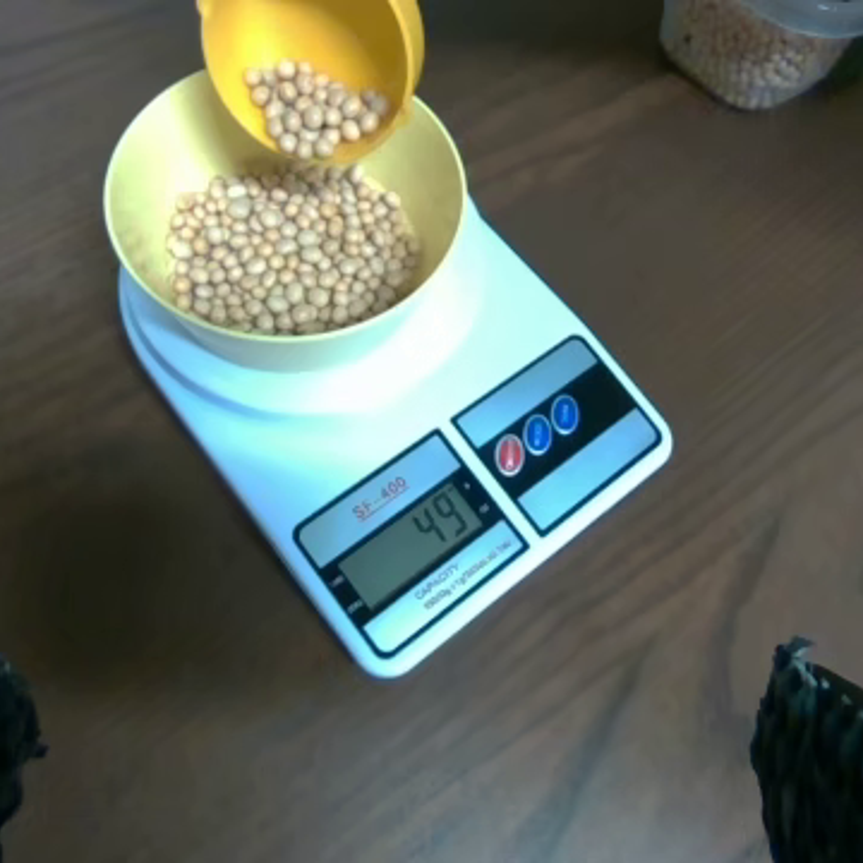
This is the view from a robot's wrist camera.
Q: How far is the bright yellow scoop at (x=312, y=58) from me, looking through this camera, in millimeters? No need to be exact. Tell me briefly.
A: About 259 mm from the camera.
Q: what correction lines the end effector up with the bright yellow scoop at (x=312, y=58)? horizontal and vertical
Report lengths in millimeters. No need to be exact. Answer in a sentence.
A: Jog 30 mm to the left and 70 mm up.
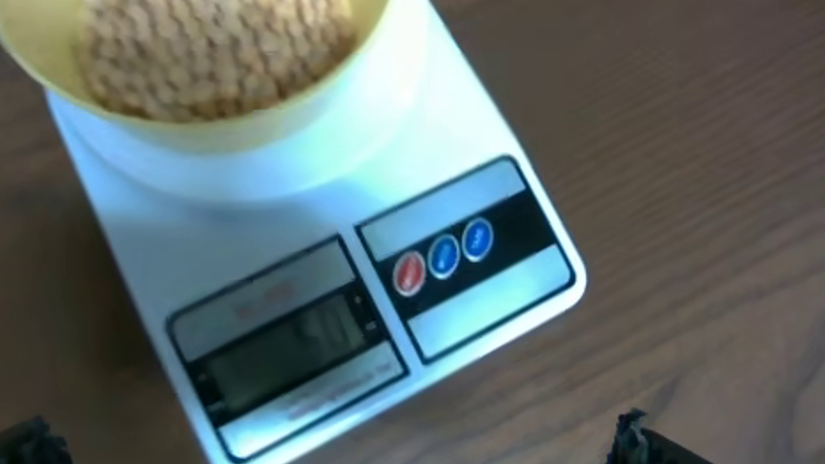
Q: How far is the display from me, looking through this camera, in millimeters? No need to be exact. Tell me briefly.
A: About 197 mm from the camera.
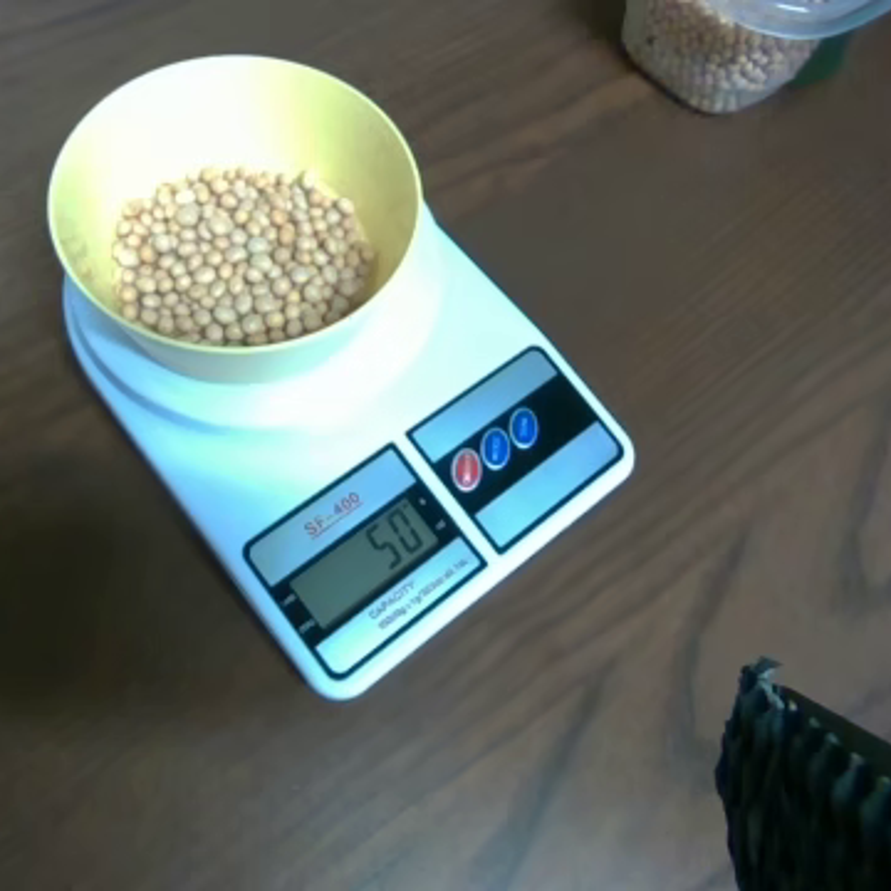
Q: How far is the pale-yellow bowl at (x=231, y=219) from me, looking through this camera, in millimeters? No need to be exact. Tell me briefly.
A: About 294 mm from the camera.
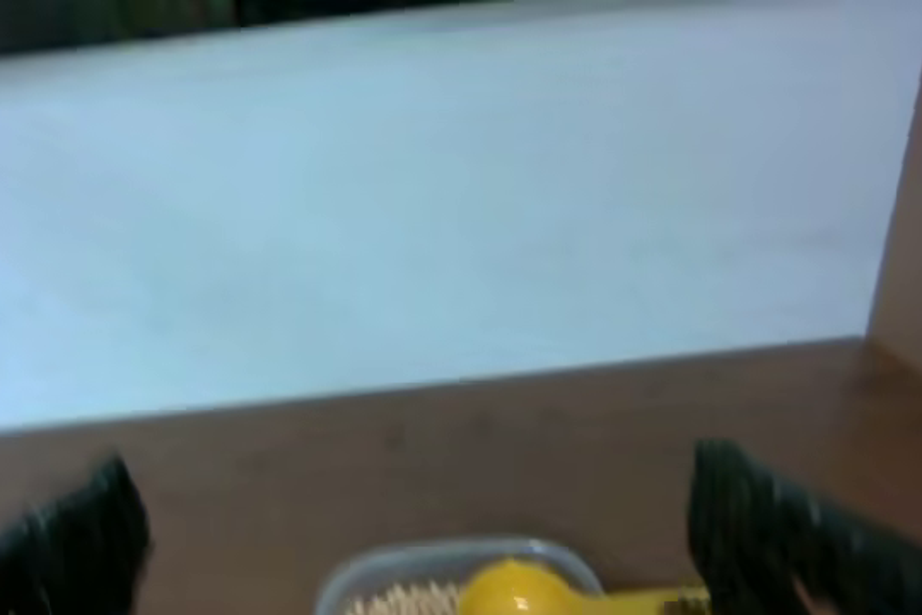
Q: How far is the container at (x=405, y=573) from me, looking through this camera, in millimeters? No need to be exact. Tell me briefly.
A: About 333 mm from the camera.
